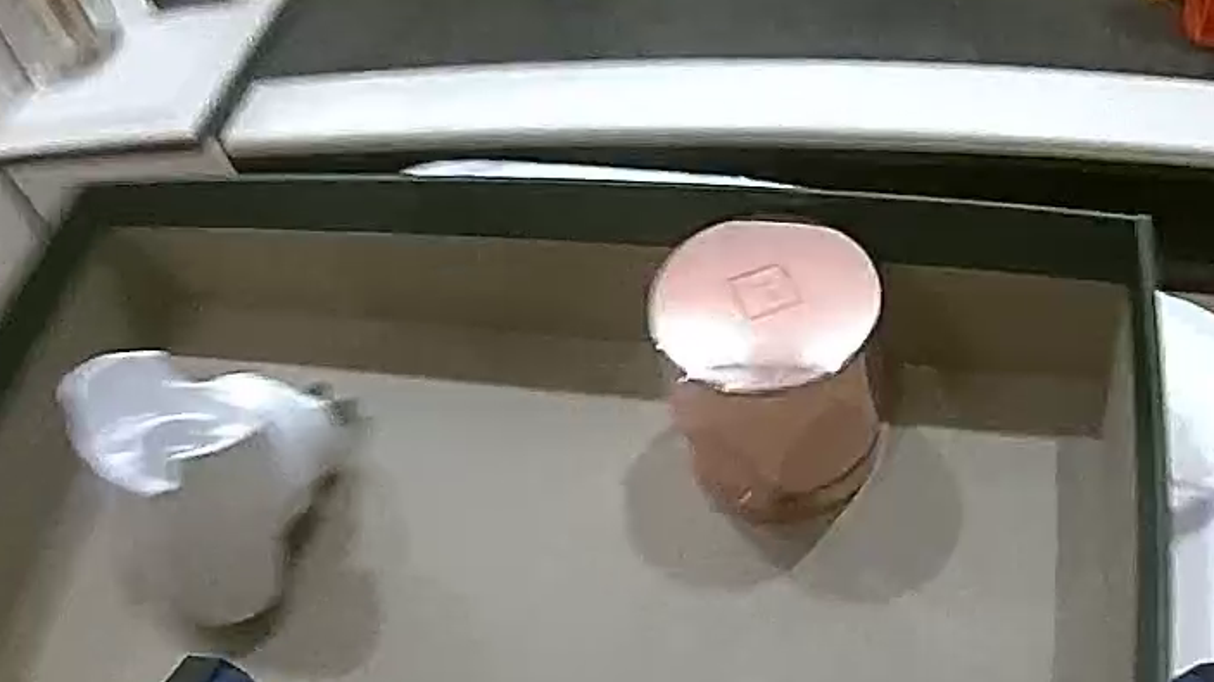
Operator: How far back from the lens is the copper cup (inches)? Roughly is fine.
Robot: 8 inches.
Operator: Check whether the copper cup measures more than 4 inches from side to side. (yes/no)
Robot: No.
